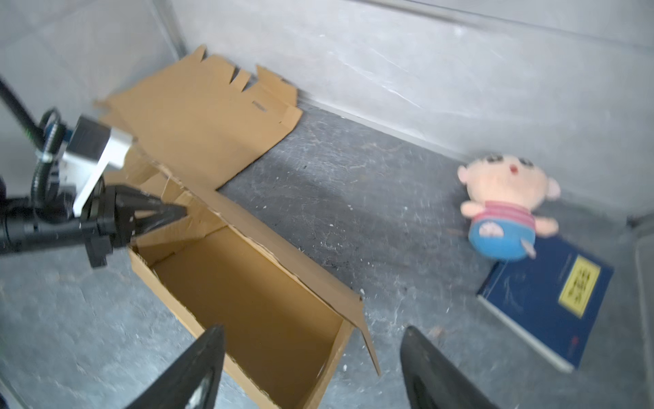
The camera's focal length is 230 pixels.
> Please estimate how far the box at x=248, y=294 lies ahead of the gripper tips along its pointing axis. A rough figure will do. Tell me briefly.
8 inches forward.
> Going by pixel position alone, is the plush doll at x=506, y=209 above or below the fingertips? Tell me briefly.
In the photo, the plush doll at x=506, y=209 is above the fingertips.
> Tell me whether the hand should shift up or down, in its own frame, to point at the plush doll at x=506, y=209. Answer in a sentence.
Move down.
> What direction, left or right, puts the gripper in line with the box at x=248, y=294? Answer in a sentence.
For the box at x=248, y=294, it's left.
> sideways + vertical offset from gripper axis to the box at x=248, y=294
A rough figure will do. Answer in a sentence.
Move 4 inches left and 8 inches down.
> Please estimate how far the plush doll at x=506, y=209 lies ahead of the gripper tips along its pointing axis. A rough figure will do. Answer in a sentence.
I'd say 10 inches.
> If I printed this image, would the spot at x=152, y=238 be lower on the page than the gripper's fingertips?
No.
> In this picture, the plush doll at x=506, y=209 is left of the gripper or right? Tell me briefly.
Right!
